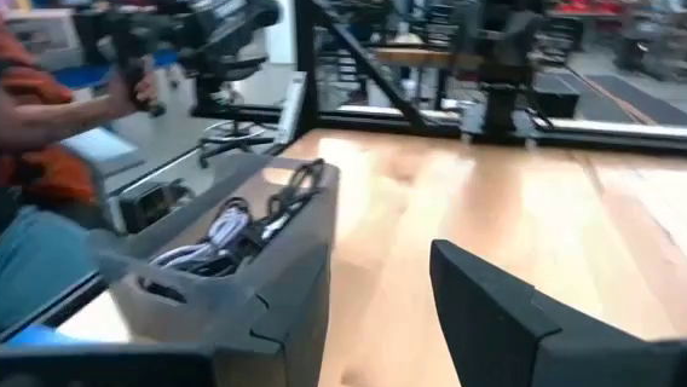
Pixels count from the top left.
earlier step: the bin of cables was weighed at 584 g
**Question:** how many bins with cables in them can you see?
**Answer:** just one

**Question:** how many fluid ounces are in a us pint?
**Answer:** there are 16 us fluid ounces in a us pint.

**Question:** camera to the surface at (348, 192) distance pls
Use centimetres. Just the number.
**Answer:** 52.5

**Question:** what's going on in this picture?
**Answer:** a robot gripper's dark jaws are over a light wooden table beside a grey bin of cables, with a person at the left and a workshop-like room behind.

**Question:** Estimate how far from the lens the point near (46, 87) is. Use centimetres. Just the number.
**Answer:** 92.7

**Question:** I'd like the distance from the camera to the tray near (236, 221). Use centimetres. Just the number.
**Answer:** 37.9

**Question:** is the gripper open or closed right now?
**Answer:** it's open

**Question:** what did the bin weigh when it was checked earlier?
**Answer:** it weighed 584 g.

